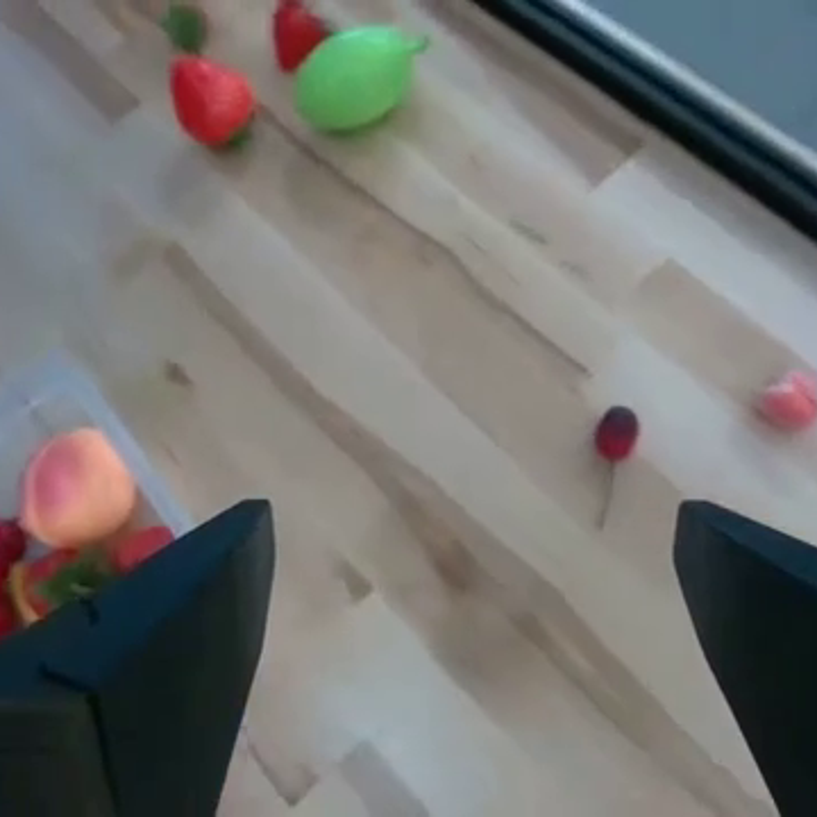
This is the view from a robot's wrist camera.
Prompt: What's the approach-axis offset to the dark cherry located at (x=616, y=432) from the fingertips?
Response: I'd say 21.2 centimeters.

Prompt: Does the dark cherry located at (x=616, y=432) lie left or right of the jaws?
Response: Right, as far as I can tell.

